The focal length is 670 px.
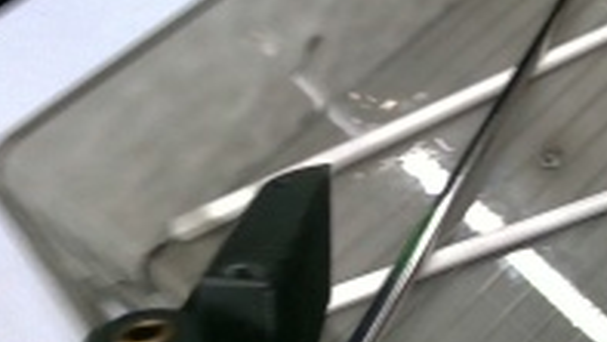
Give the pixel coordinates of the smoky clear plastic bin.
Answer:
(223, 127)

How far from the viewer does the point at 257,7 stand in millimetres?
201

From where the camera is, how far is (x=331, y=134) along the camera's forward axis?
0.800 feet

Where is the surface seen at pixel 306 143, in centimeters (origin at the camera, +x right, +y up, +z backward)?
(0.2, 1.0, -24.5)

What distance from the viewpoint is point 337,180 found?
0.234 meters

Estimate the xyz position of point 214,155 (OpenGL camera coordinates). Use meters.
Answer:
(-0.029, 0.005, -0.231)

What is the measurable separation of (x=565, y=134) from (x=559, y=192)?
2.2 centimetres

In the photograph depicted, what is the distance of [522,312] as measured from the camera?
0.196 m

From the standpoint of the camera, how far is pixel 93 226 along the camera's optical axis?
0.213m

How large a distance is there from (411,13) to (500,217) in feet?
0.281

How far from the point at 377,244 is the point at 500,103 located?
0.214ft

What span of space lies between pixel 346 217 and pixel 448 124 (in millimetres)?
49

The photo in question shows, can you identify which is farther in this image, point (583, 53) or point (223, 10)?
point (583, 53)

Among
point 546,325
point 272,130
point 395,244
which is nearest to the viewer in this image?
point 546,325

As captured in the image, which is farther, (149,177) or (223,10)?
(149,177)

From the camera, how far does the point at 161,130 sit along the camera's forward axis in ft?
0.686

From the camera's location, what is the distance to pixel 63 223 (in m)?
0.200

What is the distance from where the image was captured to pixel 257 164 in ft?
0.806
